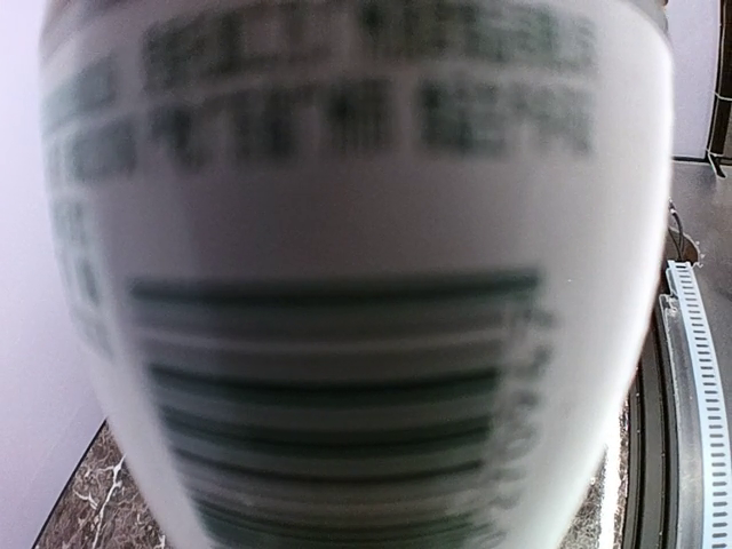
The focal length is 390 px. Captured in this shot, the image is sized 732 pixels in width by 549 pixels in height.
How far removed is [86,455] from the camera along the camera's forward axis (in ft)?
1.553

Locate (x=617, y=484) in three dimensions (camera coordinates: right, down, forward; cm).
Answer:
(25.3, 20.2, 28.6)

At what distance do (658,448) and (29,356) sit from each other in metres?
0.804

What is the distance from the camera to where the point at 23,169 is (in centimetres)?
40.8

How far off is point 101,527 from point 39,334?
0.292 meters

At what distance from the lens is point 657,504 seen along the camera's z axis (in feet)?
0.830

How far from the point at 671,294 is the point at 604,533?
32.6 cm

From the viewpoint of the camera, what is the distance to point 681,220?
0.493 metres

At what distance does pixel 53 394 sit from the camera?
46.1cm

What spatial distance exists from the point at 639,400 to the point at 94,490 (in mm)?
721

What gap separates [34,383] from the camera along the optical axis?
433 mm

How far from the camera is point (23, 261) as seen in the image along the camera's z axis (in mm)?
422

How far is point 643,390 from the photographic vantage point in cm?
34.2

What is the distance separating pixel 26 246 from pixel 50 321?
0.119 metres

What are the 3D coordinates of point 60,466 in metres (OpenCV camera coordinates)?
(-0.477, 0.305, 0.453)

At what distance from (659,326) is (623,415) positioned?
5.48 inches

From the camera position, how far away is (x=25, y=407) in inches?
16.33

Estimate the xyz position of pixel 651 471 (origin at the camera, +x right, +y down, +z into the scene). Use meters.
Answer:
(0.292, 0.194, 0.279)
